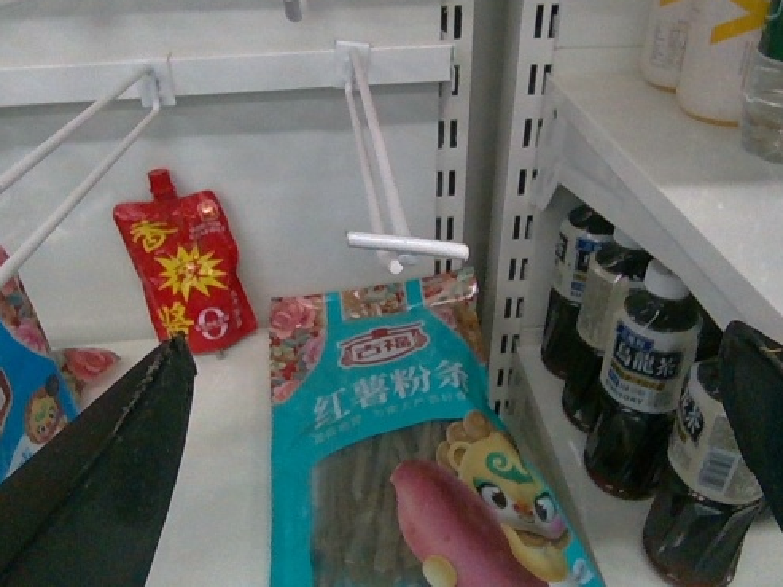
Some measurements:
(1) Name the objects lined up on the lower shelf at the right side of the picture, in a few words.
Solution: Bottles of dark oolong tea
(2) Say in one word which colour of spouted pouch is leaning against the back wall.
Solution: Red
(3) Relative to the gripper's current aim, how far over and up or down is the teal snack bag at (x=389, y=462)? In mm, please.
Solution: 13 mm left, 295 mm down.
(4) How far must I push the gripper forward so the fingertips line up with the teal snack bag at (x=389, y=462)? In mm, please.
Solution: ~220 mm.
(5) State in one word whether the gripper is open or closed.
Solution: Open
